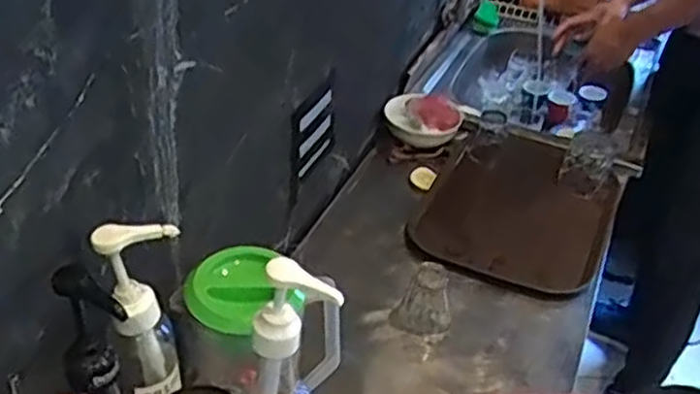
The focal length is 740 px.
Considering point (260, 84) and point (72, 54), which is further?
point (260, 84)

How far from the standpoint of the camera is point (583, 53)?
5.012 feet

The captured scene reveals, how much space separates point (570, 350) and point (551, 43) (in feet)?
2.465

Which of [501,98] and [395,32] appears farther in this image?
[501,98]

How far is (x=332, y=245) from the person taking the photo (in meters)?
1.138

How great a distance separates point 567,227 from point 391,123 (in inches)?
15.45

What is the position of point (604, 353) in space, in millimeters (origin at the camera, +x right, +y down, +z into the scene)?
(714, 439, 2067)

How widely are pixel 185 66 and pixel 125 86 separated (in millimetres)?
89

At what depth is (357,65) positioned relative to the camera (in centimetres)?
123.1

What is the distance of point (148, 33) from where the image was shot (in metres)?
0.656

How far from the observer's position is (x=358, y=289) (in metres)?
1.098

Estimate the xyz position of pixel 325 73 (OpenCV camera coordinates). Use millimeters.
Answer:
(-36, -179, 1068)

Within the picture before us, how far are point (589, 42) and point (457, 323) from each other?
73.9 cm

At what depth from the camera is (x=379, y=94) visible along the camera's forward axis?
133.0 centimetres

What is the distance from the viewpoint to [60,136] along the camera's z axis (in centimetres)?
59.4

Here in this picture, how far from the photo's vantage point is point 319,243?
113.9 centimetres

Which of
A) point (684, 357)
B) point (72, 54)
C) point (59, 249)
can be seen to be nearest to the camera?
point (72, 54)

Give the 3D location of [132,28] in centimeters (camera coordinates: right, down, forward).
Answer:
(-18.7, -14.5, 63.5)

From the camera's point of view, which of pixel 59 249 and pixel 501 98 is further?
pixel 501 98

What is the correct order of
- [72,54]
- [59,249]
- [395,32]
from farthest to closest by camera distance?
[395,32] → [59,249] → [72,54]

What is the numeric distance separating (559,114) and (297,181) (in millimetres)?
871

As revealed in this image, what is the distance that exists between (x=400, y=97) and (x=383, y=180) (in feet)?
0.588

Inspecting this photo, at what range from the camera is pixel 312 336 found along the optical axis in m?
0.897
